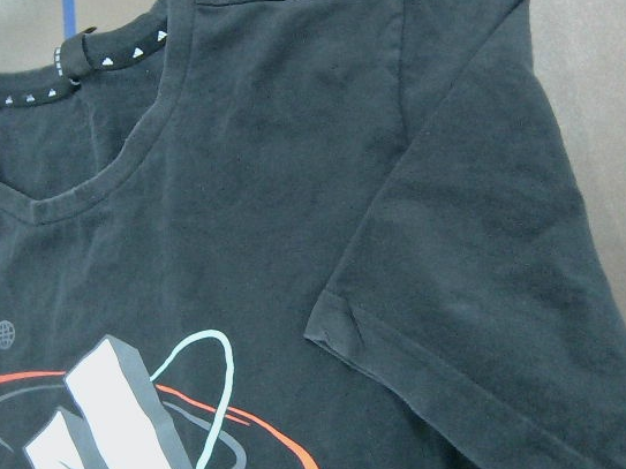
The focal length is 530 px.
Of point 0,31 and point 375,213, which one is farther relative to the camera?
point 0,31

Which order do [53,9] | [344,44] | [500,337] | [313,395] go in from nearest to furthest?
[500,337]
[313,395]
[344,44]
[53,9]

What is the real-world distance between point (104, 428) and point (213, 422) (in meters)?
0.069

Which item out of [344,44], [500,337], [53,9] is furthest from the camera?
[53,9]

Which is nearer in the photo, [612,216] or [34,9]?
[612,216]

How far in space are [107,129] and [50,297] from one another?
0.353 ft

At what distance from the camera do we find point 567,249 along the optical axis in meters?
0.221

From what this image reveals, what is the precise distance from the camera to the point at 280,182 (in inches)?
10.98

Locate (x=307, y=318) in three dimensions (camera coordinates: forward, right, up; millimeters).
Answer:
(263, -3, -42)

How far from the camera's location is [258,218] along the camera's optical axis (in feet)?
0.917

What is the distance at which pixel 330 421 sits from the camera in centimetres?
25.1

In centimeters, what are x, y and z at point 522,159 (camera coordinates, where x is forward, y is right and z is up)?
(23.6, 9.1, 3.3)

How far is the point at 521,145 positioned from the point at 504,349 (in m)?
0.090

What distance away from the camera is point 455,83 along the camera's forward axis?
0.814ft

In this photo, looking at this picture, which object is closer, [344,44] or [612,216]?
[612,216]

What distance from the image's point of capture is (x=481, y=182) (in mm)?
239

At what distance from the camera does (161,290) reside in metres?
0.291

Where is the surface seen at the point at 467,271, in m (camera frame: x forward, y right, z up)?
(0.228, 0.065, -0.016)

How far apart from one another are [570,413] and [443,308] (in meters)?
0.059

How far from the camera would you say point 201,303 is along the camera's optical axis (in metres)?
0.282

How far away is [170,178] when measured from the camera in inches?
11.79

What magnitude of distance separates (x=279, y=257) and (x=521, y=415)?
13.1 cm

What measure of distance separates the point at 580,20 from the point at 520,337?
0.150 meters
